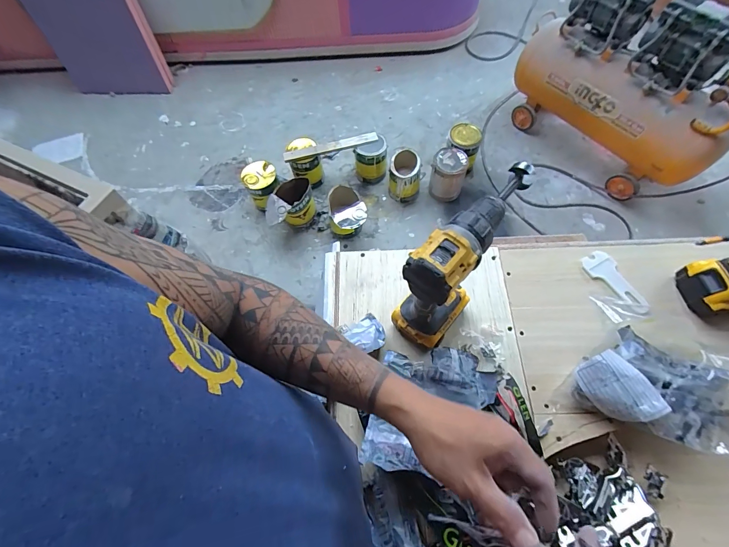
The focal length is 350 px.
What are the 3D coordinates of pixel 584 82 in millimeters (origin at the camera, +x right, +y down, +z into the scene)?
(992, -863, 1568)

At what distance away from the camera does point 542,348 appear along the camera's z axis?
0.55m

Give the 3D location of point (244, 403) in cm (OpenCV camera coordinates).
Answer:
(-9.0, 9.8, 26.2)

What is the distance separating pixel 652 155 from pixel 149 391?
75.04 inches

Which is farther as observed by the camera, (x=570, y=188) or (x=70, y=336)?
(x=570, y=188)

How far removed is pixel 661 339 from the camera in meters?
0.53

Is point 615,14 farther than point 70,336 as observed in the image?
Yes

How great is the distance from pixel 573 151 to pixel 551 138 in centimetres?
13.5

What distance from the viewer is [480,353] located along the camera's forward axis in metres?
0.54

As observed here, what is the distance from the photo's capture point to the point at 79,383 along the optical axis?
0.534 feet

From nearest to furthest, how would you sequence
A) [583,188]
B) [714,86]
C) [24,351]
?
1. [24,351]
2. [714,86]
3. [583,188]

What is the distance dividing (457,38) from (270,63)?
1264 mm

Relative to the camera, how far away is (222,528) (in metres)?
0.21

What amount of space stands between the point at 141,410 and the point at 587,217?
1961 millimetres

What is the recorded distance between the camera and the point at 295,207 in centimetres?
156.4

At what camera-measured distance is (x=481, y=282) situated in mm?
598

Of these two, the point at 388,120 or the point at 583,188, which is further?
the point at 388,120

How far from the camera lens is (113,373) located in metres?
0.18

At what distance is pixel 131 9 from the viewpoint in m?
1.68

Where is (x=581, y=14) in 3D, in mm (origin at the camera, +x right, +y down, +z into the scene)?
(941, -1122, 1504)

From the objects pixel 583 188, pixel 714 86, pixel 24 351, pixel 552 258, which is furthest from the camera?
pixel 583 188

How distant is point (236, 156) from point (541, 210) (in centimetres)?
164.1

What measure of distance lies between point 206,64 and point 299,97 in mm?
658
